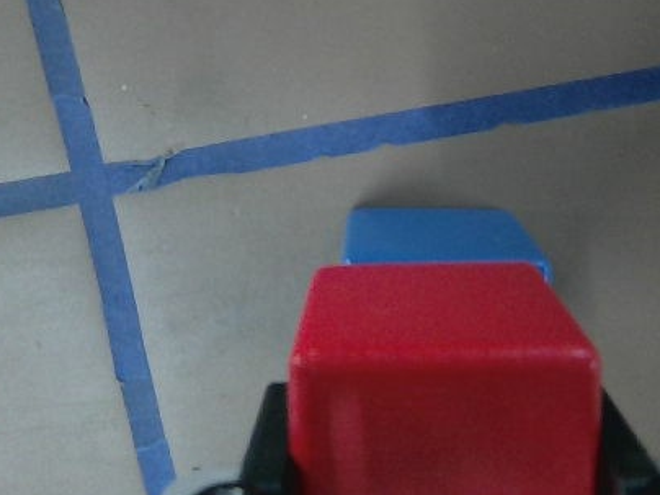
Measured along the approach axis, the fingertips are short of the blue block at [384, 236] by 4.2 centimeters.
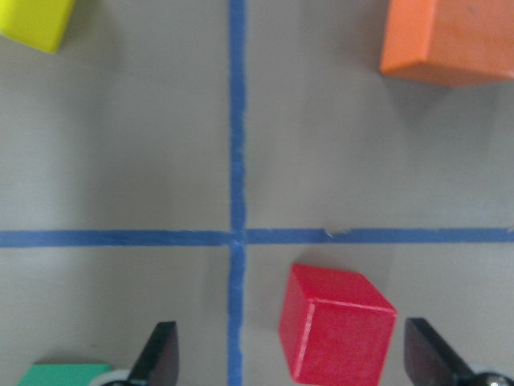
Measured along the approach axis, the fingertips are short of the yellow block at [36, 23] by 2.2 centimeters.
